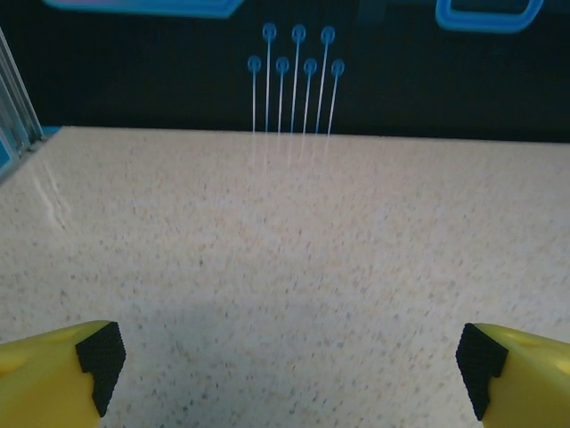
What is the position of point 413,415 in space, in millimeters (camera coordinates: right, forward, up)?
(77, 206, -121)

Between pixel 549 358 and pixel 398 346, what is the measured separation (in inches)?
7.27

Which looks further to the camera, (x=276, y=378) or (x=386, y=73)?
(x=386, y=73)

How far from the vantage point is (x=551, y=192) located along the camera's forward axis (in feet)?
1.34

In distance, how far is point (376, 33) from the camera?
438 millimetres

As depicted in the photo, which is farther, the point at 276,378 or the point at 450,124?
the point at 450,124

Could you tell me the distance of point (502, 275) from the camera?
0.30 m

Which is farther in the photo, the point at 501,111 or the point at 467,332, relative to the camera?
the point at 501,111

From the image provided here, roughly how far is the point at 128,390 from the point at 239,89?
15.18 inches

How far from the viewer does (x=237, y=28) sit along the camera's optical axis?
0.43 meters

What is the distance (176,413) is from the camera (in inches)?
7.86

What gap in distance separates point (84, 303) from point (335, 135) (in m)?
0.37

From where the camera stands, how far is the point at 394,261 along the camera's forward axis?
30.6 centimetres

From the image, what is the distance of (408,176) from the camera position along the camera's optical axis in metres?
0.42

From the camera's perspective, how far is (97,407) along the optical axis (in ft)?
0.28

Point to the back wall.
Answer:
(294, 80)

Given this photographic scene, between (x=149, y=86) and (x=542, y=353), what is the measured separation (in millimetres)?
505

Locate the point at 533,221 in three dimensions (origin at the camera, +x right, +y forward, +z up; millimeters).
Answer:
(263, 363, -9)
